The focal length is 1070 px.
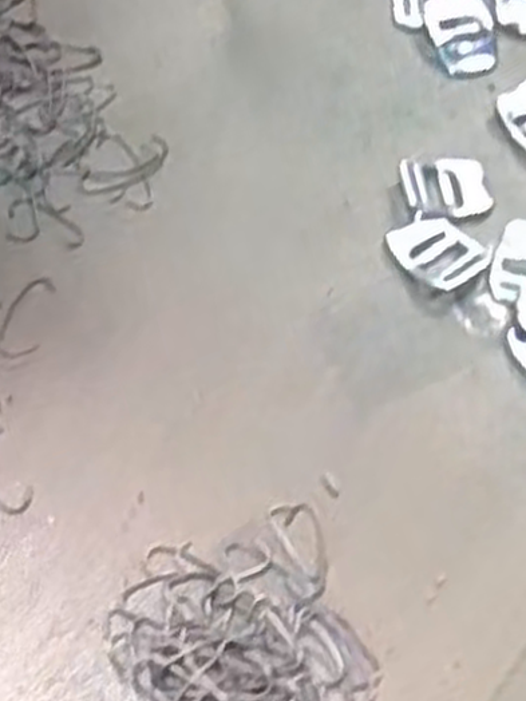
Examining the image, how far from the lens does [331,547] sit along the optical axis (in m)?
0.360

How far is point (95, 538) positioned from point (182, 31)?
0.811 feet

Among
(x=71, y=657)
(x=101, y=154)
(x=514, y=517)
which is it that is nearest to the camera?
(x=71, y=657)

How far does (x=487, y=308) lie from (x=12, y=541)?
0.651ft

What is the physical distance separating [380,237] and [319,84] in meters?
0.087

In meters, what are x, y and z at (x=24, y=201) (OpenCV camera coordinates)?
(-0.096, -0.060, 0.426)

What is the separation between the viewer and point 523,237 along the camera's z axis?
435 millimetres

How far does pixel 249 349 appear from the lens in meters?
0.398

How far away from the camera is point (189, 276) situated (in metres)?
0.415

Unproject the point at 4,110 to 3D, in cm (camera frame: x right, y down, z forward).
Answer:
(-11.0, -10.2, 44.9)

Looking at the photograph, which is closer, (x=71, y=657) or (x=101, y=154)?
(x=71, y=657)

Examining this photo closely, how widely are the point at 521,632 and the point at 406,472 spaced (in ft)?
0.210

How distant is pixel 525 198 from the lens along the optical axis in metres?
0.448

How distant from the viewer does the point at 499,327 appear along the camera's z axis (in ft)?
1.354

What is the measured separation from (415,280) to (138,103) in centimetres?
14.4

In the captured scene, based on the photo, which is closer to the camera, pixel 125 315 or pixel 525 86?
pixel 125 315

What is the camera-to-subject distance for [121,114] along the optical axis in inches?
17.96

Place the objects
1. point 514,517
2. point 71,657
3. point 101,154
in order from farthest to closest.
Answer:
point 101,154
point 514,517
point 71,657

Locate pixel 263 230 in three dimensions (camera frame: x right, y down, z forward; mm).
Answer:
(0, -48, 429)

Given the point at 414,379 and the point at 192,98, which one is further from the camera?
the point at 192,98

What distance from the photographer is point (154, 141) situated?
44.4 centimetres

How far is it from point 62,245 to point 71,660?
163mm

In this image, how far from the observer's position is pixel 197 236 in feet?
1.403
